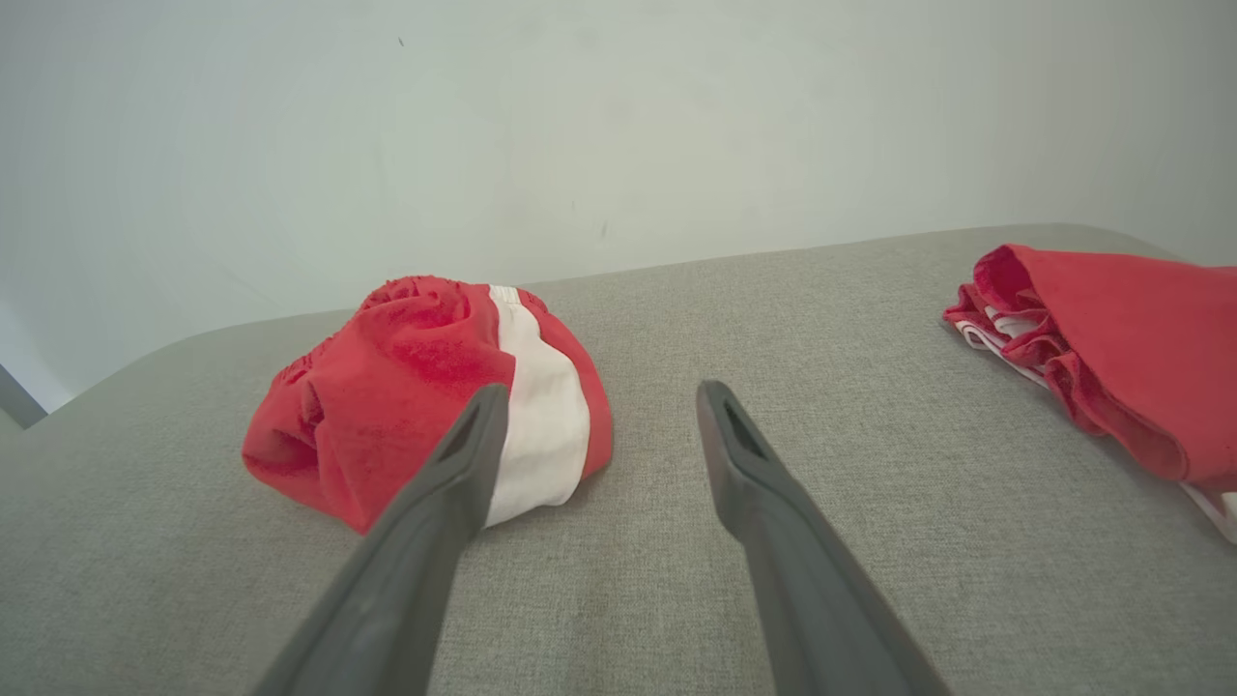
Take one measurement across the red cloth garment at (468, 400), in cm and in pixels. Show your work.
Real size ≈ 15.3 cm
Opposite edges: (256, 413), (603, 392)
Apparent size = √((603 - 256)² + (413 - 392)²) = 348 px
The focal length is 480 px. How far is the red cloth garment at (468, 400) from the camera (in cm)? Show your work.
Depth = focal length · real size / apparent size = 480 · 15.3 / 348 = 21.1 cm
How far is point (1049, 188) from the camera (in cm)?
50.7
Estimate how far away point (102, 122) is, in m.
0.60
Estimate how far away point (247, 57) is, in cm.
53.6
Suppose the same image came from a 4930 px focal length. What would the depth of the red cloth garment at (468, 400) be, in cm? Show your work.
Depth = focal length · real size / apparent size = 4930 · 15.3 / 348 = 216.8 cm
